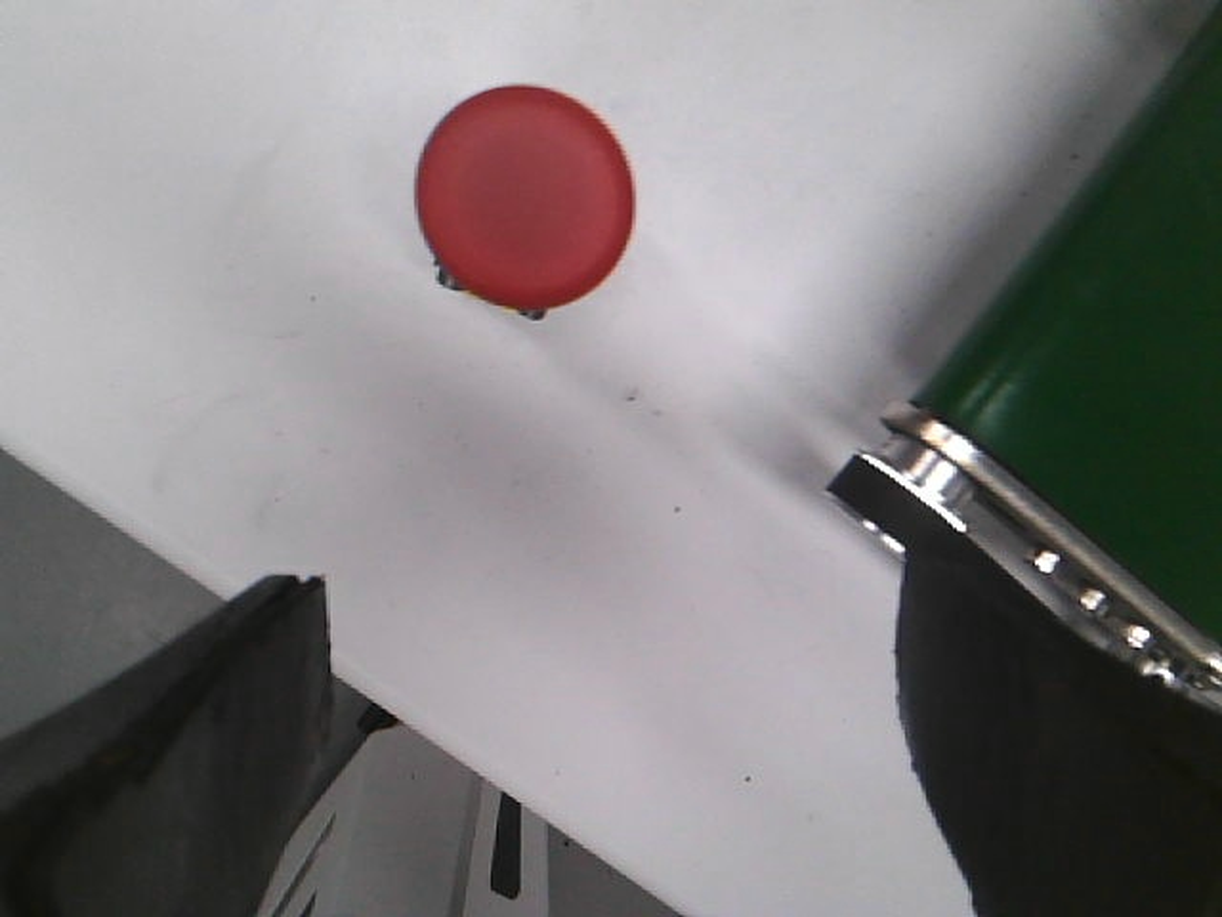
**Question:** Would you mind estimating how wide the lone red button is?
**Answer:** about 38 mm

